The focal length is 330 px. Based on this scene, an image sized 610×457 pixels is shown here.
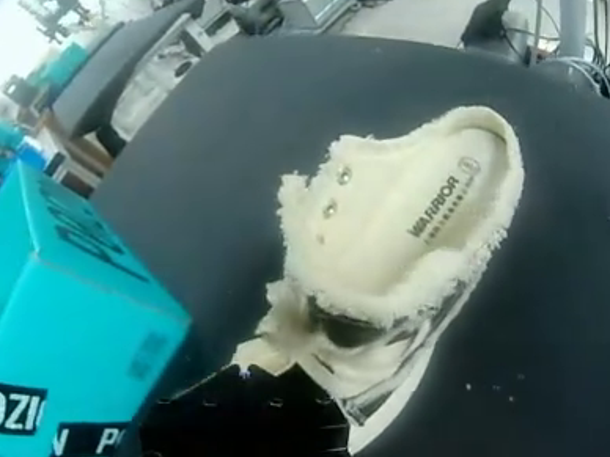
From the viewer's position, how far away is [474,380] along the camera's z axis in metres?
0.169

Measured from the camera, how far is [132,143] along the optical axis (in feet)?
1.687

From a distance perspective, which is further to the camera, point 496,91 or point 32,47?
point 32,47

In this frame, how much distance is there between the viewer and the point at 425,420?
0.169 meters

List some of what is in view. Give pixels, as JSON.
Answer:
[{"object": "shoe", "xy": [406, 225]}]

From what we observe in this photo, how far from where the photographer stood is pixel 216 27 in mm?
2611

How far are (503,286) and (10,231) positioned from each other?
65.4 centimetres

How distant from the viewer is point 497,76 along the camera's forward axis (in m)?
0.261

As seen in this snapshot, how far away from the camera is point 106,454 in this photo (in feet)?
0.752

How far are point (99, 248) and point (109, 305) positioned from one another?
0.300 feet

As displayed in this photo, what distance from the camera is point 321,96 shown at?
347mm

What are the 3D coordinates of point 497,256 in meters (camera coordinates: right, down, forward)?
(0.132, 0.016, 0.198)

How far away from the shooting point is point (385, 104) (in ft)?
0.990

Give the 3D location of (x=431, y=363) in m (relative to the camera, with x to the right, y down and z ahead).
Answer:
(0.082, 0.081, 0.186)

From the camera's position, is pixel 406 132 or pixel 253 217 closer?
pixel 406 132

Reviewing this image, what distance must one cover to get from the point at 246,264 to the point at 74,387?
0.590ft

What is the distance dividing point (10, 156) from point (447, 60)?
185.2 cm
